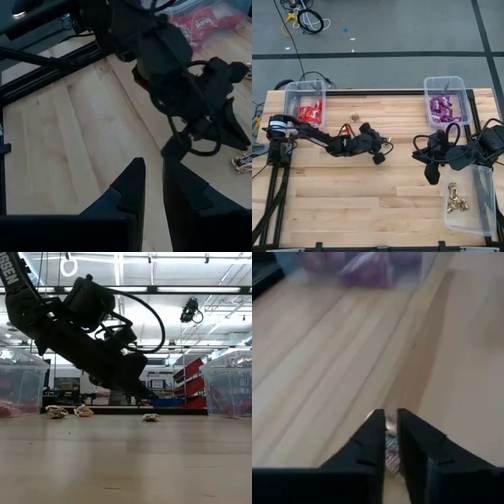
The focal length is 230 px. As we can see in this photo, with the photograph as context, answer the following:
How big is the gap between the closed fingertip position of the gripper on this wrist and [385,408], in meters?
0.065

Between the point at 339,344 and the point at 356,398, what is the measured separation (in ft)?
0.244

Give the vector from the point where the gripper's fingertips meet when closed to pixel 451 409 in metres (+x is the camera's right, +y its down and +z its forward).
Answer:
(0.049, 0.003, 0.058)

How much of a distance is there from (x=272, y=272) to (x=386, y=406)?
0.306 metres

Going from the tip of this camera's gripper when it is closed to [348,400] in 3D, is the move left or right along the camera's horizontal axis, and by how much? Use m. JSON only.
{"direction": "left", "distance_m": 0.028}

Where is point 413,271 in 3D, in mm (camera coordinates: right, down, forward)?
(43, -132, 283)

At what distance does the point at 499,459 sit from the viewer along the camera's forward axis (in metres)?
0.141

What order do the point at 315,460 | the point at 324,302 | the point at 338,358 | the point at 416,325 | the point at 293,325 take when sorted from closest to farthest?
the point at 315,460, the point at 338,358, the point at 416,325, the point at 293,325, the point at 324,302

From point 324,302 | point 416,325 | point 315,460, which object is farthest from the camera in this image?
point 324,302

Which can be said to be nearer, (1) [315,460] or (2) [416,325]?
(1) [315,460]

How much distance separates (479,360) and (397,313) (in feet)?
0.349

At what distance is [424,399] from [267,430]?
0.408 ft

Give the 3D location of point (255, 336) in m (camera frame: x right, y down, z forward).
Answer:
(-0.145, -0.049, 0.261)

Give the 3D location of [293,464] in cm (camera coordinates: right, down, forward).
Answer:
(-5.8, 5.9, 15.1)

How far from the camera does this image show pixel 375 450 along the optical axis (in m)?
0.066

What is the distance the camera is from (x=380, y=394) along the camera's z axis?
0.184 meters

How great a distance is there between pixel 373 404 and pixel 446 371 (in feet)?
0.224

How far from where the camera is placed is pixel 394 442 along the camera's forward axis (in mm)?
151

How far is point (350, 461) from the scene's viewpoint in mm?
60

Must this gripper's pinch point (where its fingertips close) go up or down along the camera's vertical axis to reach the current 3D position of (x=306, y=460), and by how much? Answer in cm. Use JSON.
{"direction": "down", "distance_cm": 3.6}

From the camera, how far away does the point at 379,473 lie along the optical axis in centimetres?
6.3

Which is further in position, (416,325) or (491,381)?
(416,325)

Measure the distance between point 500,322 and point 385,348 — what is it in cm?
11.5

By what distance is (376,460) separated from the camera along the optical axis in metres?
0.061

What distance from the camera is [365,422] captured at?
0.089m

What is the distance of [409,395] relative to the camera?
0.181 m

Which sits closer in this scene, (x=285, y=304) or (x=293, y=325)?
(x=293, y=325)
